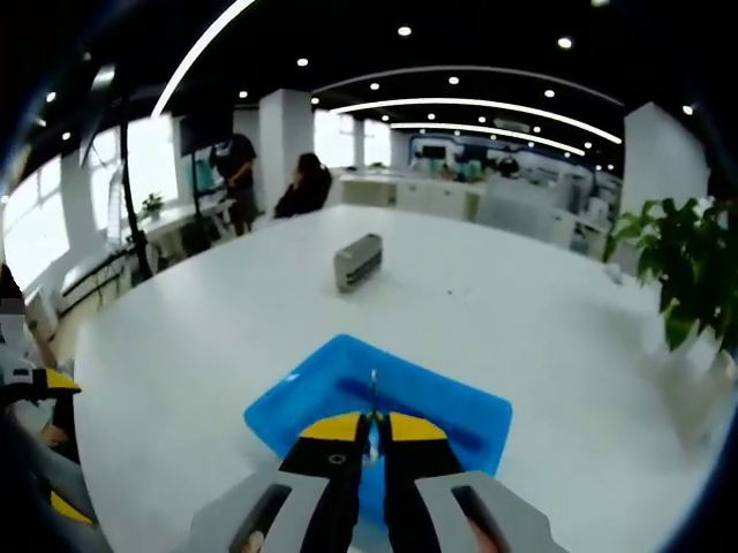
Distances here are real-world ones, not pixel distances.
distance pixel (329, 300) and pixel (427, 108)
Approx. 5.729 meters
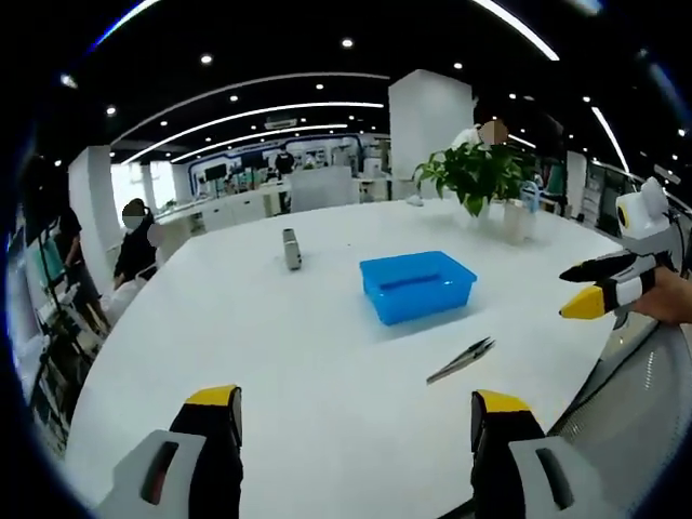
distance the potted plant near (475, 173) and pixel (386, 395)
Approx. 0.640 meters
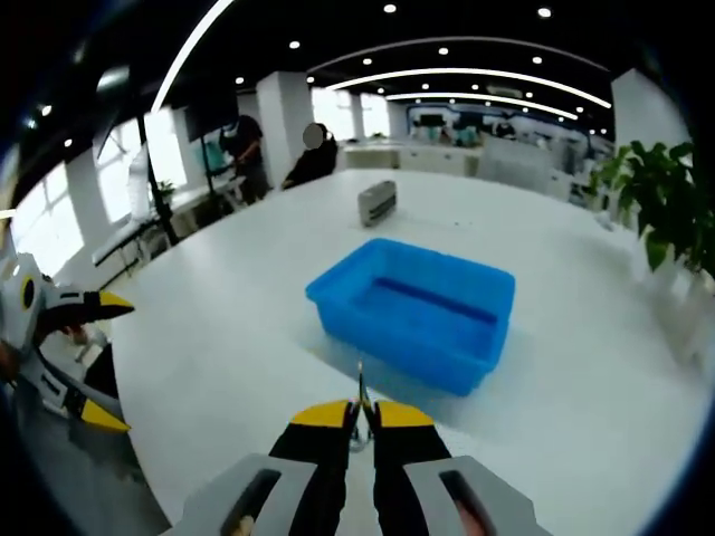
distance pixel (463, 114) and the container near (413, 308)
Approx. 5.524 meters
